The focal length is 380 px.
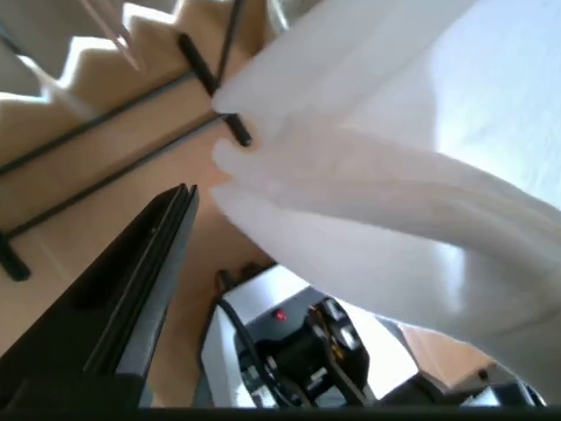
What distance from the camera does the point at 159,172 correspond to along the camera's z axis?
120.7cm

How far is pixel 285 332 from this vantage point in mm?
1056

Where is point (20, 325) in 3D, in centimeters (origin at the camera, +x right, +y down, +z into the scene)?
(-71.0, 31.6, 109.8)

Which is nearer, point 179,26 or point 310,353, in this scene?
point 310,353

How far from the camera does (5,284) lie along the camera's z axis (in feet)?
3.599

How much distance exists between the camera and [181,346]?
1185mm

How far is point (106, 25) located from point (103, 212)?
20.44 inches

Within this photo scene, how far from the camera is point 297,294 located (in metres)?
1.070

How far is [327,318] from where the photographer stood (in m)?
1.117

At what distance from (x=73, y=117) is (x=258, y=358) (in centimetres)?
86.6

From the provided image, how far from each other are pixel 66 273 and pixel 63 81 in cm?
55.4

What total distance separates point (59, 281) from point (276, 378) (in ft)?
2.198

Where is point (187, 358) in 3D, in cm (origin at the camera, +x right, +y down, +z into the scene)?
(-27.9, 44.6, 118.1)

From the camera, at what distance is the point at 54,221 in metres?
1.132

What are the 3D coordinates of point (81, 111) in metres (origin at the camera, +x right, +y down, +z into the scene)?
(-0.582, -0.291, 1.163)

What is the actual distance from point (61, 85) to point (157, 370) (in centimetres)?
88.0

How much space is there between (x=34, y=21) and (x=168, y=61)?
15.40 inches

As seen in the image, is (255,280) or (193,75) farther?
(193,75)

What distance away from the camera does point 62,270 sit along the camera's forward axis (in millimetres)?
1131

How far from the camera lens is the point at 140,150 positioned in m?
1.195

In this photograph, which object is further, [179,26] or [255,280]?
[179,26]
